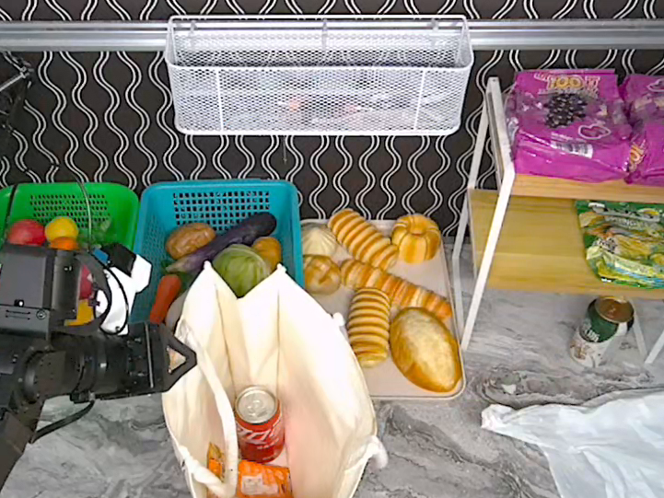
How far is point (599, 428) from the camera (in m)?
0.954
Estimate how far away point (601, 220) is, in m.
0.998
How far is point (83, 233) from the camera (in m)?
1.207
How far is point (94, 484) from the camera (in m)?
0.938
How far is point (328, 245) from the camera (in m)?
1.180
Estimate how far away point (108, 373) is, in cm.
60.9
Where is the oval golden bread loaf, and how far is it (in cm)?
(423, 345), 102.0 cm
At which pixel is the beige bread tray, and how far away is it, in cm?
(389, 281), 112.8 cm
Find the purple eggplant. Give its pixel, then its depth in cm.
(260, 225), 117.5 cm
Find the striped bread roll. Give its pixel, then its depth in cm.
(369, 312), 109.0 cm
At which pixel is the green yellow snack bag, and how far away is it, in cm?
(636, 245), 96.9 cm
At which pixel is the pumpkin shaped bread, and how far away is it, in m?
(417, 238), 1.172 m
